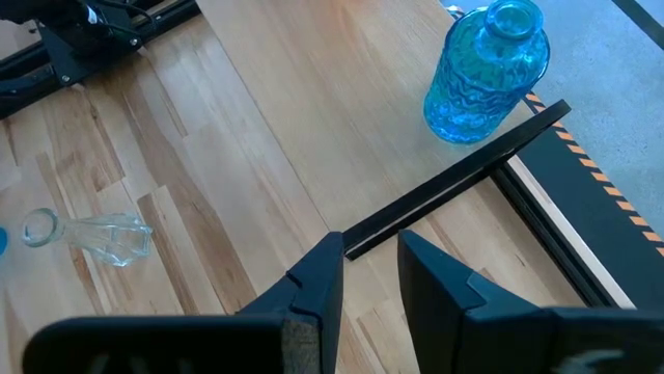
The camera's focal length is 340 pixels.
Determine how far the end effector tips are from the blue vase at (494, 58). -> 14.6 cm.
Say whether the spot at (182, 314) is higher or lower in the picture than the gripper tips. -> Lower.
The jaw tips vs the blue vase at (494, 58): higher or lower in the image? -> Lower.
